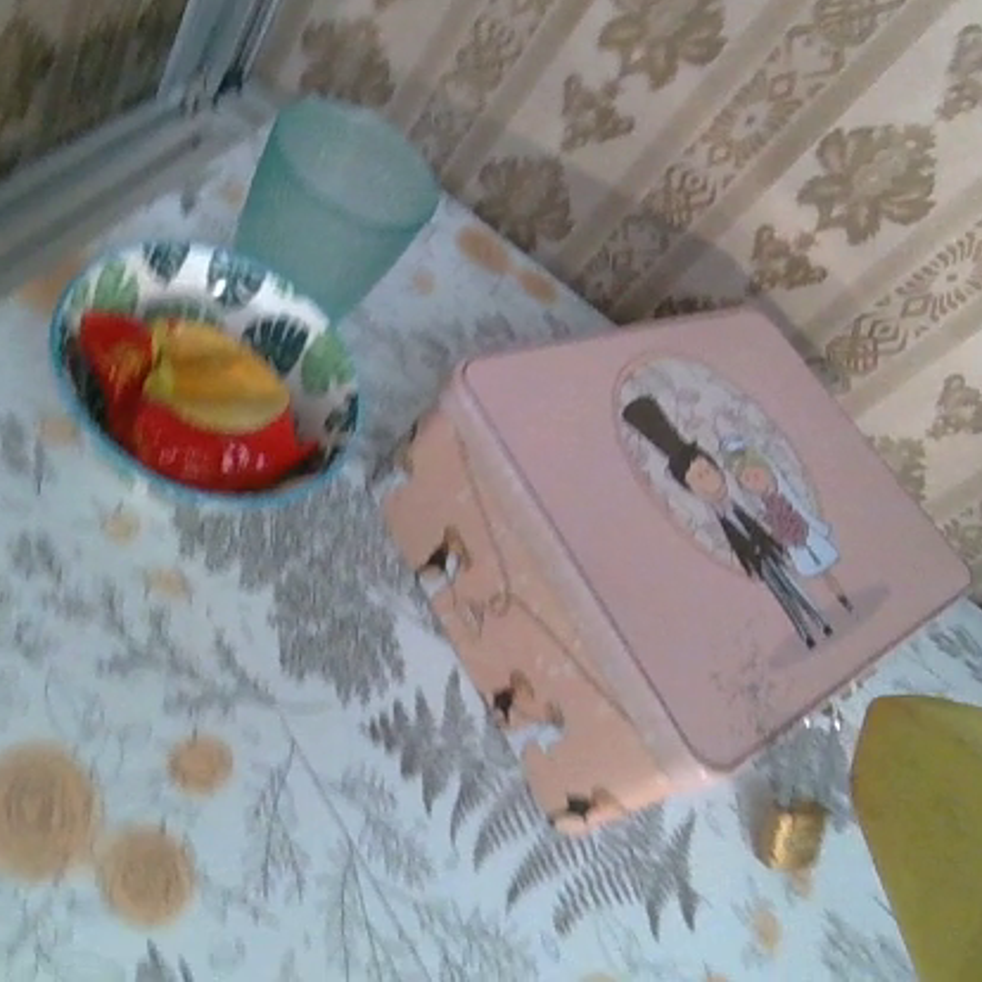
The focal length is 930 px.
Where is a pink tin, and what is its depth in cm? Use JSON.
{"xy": [662, 549], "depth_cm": 35.5}
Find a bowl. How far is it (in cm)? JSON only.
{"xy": [152, 281], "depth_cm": 37.5}
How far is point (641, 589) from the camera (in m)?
0.337
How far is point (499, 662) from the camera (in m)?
0.369
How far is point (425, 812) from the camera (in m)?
0.342
